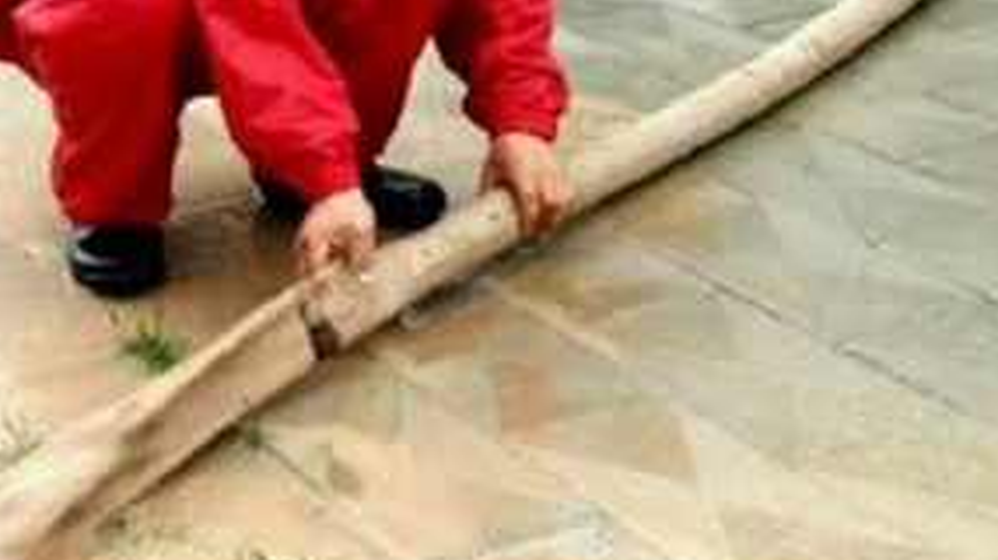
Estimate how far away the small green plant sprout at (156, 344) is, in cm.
317.8
